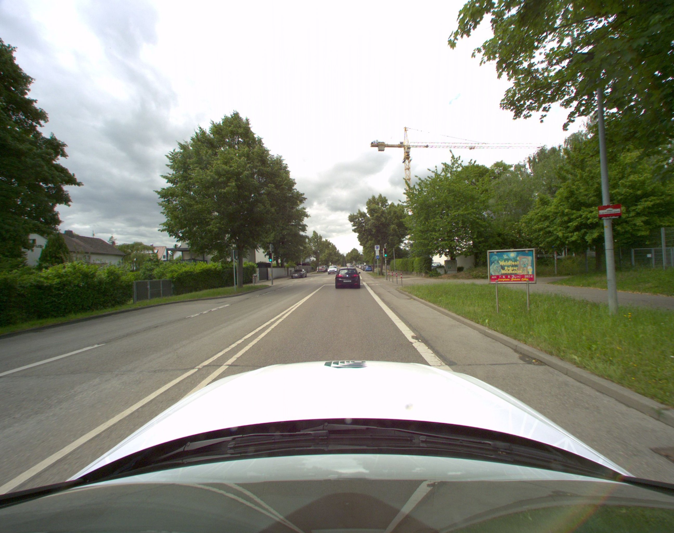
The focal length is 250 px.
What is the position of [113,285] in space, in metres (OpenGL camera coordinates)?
(-14.73, -1.33, -16.28)

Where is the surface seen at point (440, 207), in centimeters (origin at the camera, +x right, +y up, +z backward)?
(900, 516, -2307)

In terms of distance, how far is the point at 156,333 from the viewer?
21.2 ft

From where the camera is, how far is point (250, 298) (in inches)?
550

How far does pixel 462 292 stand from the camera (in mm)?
9967

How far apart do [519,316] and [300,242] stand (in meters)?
43.4

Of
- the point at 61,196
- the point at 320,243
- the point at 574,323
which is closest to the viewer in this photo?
the point at 574,323

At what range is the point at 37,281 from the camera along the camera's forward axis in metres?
12.5

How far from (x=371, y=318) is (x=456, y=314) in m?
2.38

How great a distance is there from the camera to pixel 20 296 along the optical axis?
11938 mm

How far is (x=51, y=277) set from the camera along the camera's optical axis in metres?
13.6

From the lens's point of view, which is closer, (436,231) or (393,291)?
(393,291)

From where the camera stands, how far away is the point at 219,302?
1292 centimetres

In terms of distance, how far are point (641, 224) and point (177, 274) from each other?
3195cm

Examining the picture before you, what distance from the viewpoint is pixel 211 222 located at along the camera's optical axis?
15.4m

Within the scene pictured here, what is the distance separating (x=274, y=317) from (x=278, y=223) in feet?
46.5

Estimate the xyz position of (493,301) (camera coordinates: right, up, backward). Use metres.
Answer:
(5.01, -1.18, -8.32)

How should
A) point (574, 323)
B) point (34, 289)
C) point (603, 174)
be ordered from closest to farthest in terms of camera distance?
point (574, 323) → point (603, 174) → point (34, 289)

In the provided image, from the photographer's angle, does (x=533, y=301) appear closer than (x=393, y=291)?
Yes

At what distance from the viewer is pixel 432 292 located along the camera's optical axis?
10783mm

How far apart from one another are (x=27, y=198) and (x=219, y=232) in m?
9.40

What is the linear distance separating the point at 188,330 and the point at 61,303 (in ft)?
42.1

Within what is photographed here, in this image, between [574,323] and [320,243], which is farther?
[320,243]
